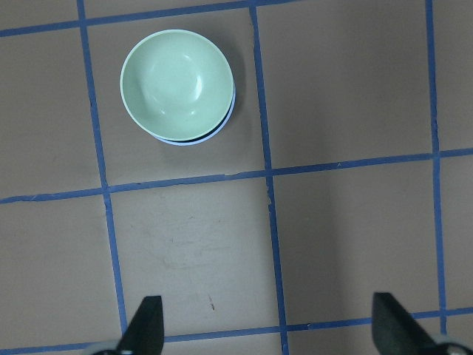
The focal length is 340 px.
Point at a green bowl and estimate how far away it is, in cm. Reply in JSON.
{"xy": [176, 78], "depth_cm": 47.4}
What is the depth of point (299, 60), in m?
0.49
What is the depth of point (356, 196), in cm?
50.2
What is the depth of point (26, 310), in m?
0.53
